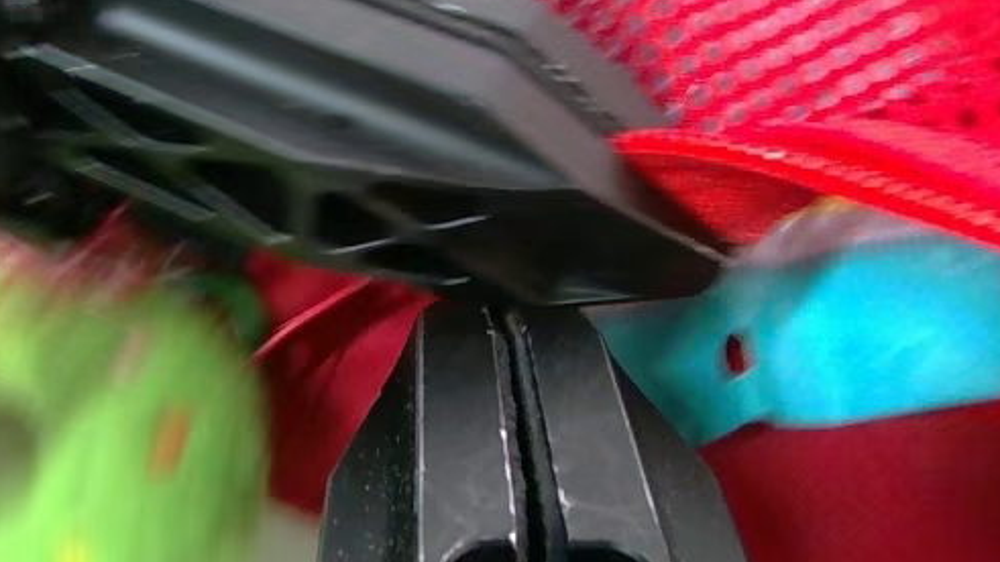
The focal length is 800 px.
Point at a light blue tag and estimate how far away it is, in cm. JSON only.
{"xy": [891, 353], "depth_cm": 7.5}
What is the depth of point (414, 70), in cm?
6.9
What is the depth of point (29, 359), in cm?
9.7
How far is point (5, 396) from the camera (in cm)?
9.7
